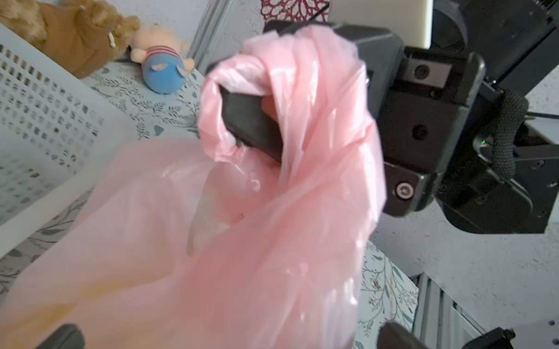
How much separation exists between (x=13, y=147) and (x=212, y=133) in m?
0.37

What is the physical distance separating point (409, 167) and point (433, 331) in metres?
0.55

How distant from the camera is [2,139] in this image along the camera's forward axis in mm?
322

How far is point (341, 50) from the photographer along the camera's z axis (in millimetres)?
100

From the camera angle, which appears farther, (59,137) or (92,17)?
(92,17)

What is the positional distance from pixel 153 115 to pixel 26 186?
0.25 metres

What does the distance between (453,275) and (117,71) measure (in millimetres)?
751

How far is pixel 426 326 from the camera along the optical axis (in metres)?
0.57

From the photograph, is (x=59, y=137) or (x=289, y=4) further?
(x=289, y=4)

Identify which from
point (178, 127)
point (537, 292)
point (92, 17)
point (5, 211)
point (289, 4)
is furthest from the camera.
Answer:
point (289, 4)

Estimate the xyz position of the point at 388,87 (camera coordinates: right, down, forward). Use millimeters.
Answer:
(44, -34, 134)

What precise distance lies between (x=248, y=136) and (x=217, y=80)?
20 millimetres

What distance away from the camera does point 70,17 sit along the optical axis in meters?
0.40

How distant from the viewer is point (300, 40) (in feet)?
0.33

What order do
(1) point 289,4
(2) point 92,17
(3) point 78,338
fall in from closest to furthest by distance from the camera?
(3) point 78,338
(2) point 92,17
(1) point 289,4

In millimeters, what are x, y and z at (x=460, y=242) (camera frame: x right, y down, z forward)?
(338, 119, 653)

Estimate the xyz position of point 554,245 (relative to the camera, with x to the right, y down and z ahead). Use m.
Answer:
(0.447, 0.108, 0.590)

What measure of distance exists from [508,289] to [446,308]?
109mm

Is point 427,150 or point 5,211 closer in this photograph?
point 427,150

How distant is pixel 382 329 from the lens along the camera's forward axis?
100 millimetres

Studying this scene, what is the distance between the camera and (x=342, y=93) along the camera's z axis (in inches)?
3.68

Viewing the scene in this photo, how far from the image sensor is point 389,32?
0.13 m

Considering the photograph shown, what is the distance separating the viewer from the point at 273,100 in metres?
0.10
